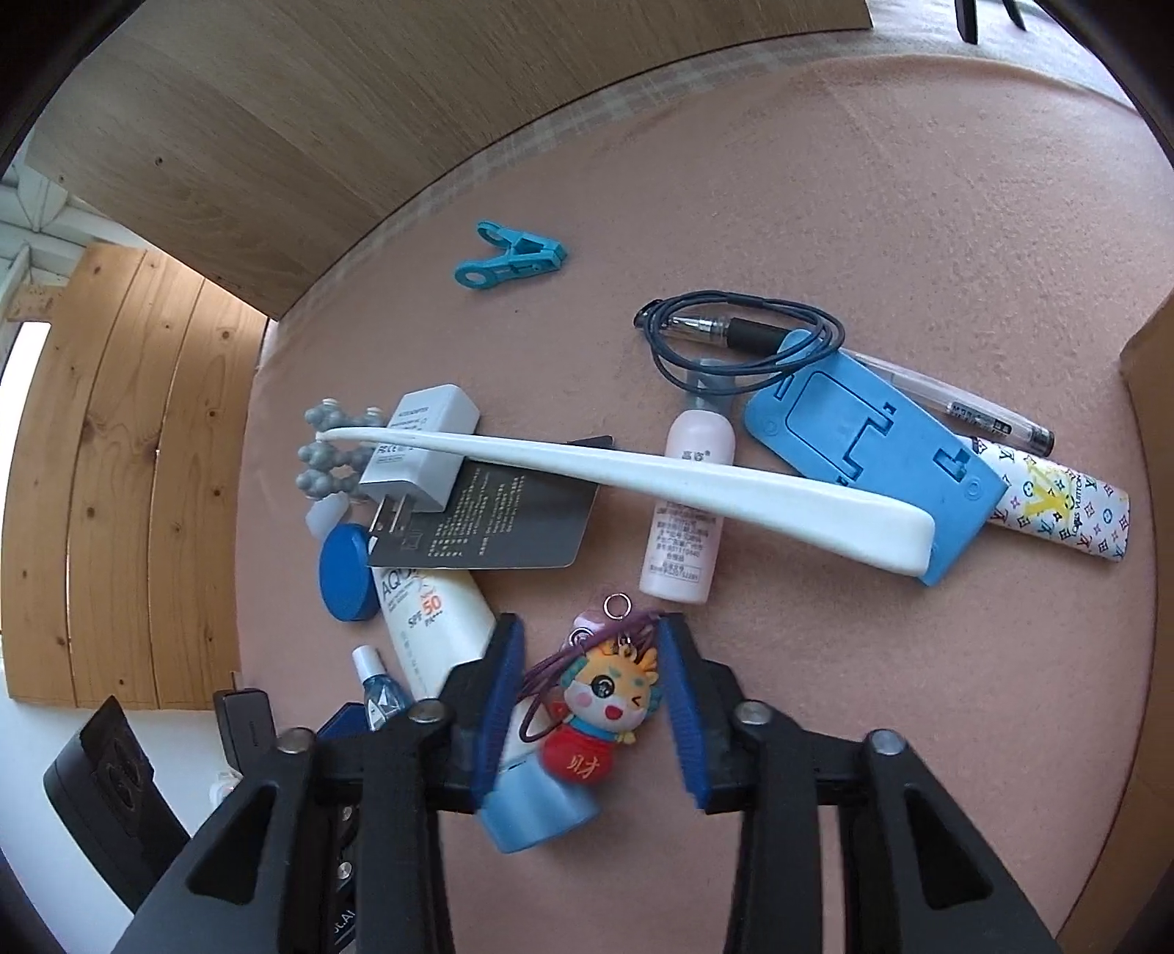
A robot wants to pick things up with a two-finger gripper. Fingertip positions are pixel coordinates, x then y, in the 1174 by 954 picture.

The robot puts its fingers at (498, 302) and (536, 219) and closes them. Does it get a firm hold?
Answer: Yes

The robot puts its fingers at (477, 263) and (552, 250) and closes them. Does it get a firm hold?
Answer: No

